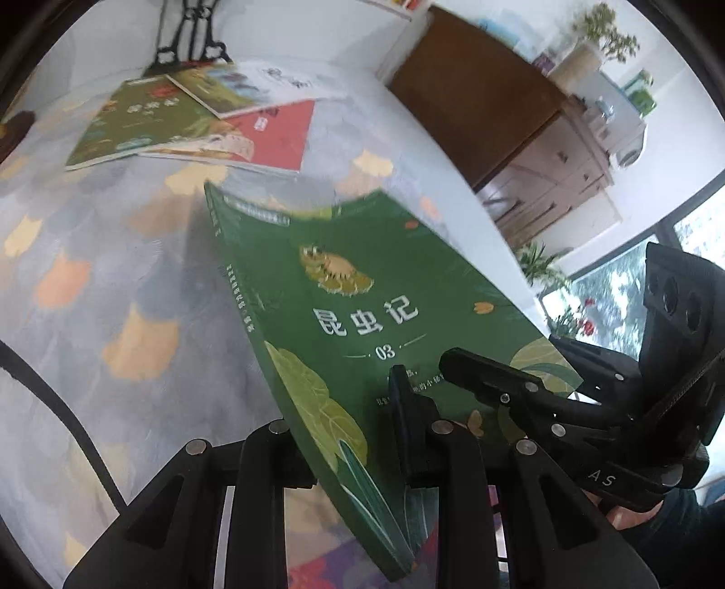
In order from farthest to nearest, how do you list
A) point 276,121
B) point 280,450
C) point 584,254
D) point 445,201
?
point 584,254
point 445,201
point 276,121
point 280,450

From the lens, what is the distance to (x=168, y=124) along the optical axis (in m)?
0.19

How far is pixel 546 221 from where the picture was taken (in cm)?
106.4

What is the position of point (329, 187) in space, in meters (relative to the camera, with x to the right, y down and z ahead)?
(-0.029, -0.111, 0.255)

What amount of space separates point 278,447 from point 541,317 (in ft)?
1.34

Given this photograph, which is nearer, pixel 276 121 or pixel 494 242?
pixel 276 121

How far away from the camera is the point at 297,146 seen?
0.25m

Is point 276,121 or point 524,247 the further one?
point 524,247

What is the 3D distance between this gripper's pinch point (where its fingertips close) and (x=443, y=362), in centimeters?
4.2

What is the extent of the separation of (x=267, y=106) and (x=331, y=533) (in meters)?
0.42

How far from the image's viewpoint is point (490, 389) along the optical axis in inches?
4.46

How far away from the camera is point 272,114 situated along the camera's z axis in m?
0.26

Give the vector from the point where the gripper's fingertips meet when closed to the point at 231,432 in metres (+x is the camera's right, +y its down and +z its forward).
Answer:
(-0.078, 0.046, 0.014)

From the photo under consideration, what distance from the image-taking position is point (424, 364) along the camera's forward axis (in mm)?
139

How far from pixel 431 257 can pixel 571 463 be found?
154 millimetres

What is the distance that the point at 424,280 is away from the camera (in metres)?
0.18

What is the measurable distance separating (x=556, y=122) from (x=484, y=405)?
45.1 centimetres

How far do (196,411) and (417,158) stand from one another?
0.40 metres

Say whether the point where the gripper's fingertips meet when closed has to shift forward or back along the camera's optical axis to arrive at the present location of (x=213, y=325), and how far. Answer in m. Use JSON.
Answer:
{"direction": "forward", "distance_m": 0.035}

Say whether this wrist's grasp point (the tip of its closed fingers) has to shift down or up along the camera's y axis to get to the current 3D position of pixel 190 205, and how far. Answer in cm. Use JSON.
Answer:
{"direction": "up", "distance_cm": 11.3}

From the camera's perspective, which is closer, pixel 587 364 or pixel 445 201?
pixel 587 364

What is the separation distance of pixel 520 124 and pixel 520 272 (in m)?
0.25

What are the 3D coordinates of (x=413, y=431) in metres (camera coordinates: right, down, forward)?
(0.016, 0.039, 0.077)

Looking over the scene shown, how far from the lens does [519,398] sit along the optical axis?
0.322 ft

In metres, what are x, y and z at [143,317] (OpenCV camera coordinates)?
(-0.143, 0.011, 0.143)

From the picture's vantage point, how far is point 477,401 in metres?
0.12

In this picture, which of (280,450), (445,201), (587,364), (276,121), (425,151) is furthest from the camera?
(425,151)
